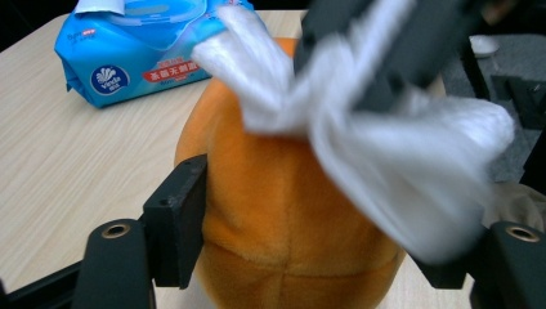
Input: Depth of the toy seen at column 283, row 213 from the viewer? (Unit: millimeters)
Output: 76 mm
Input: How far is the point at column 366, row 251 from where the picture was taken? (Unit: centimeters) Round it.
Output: 8 cm
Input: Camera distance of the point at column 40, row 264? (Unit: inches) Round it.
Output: 7 in
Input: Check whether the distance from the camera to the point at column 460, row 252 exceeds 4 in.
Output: No
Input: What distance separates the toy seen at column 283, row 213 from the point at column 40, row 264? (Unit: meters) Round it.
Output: 0.21 m
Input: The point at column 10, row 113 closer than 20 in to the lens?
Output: Yes
